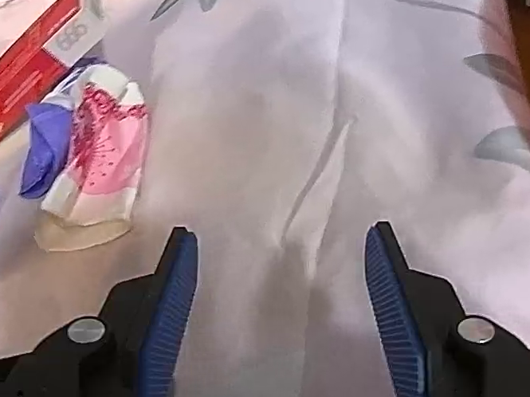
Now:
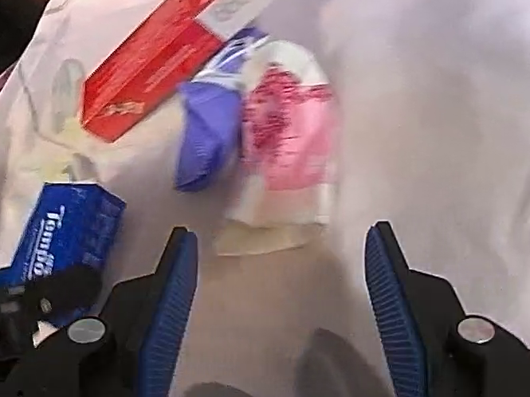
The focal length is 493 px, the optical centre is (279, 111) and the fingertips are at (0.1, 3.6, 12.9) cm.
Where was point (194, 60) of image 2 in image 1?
[43, 84]
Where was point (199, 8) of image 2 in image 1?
[46, 38]
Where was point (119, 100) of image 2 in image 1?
out of view
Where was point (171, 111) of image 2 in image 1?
[24, 129]
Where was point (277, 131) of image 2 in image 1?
[91, 143]
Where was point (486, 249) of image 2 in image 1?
[259, 244]
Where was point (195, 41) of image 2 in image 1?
[44, 67]
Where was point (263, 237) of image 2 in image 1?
[77, 235]
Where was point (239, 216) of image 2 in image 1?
[58, 217]
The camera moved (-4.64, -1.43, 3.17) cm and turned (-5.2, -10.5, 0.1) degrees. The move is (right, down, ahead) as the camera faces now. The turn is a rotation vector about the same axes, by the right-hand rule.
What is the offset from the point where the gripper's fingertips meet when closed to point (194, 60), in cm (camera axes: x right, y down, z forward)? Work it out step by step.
In image 1: (43, 84)
Lens distortion: too large to triangulate
Depth by eye ≈ 26.8 cm
Right of the camera = (x − centre x) × depth / focal length = (194 − 279) × 26.8 / 493 = -4.6 cm
Down from the camera = (y − centre y) × depth / focal length = (60 − 111) × 26.8 / 493 = -2.8 cm
Offset = (right, down, depth) − fingertips = (-4.6, -2.8, 26.8) − (0.1, 3.6, 12.9) = (-4.7, -6.4, 13.9) cm
Would the fingertips close on that exact spot? no
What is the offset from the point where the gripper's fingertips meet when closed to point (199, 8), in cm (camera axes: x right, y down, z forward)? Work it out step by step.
In image 1: (46, 38)
Lens distortion: too large to triangulate
Depth by eye ≈ 25.0 cm
Right of the camera ≈ -4.2 cm
Down from the camera ≈ -5.4 cm
Offset = (right, down, depth) − fingertips = (-4.2, -5.4, 25.0) − (0.1, 3.6, 12.9) = (-4.3, -9.0, 12.1) cm
Would the fingertips close on that exact spot? no
